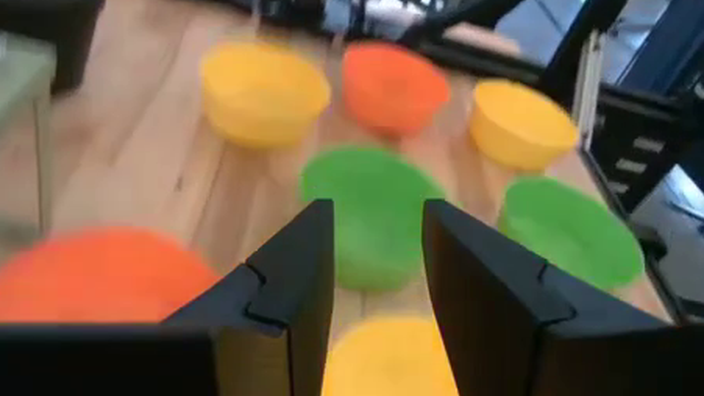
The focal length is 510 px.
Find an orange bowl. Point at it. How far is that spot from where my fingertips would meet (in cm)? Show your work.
Where the fingertips would meet: pixel (382, 226), depth ≈ 11.0 cm
Orange bowl: pixel (400, 106), depth ≈ 49.9 cm
Ahead = object depth - fingertip depth = 49.9 - 11.0 = 38.9 cm
Right of the fingertips ≈ 5.3 cm
Down from the fingertips ≈ -5.0 cm
Distance = sqrt(ahead^2 + right^2 + down^2) = sqrt(38.9^2 + 5.3^2 + (-5.0)^2) = 39.6 cm
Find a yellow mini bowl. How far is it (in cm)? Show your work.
Location: (264, 86)
Edge pixels: (203, 95), (330, 95)
Size in pixels = 330 - 203 = 127 px
Physical size ≈ 11.5 cm
Distance from the camera = focal length * physical size / size in pixels = 510 * 11.5 / 127 = 46.2 cm
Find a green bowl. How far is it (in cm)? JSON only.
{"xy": [380, 189], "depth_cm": 42.5}
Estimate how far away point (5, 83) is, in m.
0.222
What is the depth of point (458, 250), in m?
0.083
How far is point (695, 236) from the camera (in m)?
2.262
